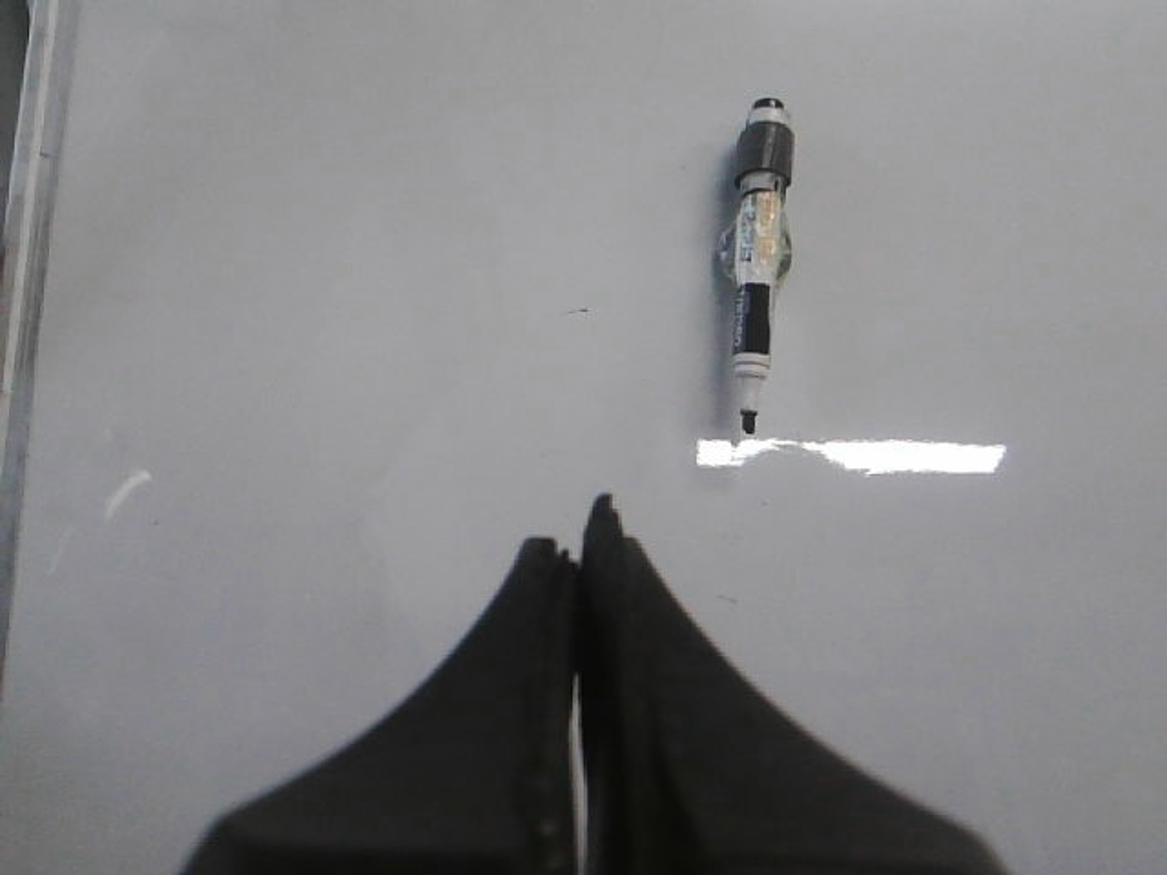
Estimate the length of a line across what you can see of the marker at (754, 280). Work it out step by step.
Actual size ≈ 13.6 cm
Endpoints: (752, 433), (758, 101)
Size in the image = √((758 − 752)² + (433 − 101)²) = 332 px
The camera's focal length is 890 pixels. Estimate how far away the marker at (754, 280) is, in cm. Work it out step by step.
Depth = focal length × actual size ÷ size in the image = 890 × 13.6 ÷ 332 = 36.5 cm
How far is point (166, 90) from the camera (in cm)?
40.7
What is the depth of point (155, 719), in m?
0.36
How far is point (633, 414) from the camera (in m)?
0.37
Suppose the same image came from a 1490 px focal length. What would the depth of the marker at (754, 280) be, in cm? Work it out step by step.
Depth = focal length × actual size ÷ size in the image = 1490 × 13.6 ÷ 332 = 61.0 cm
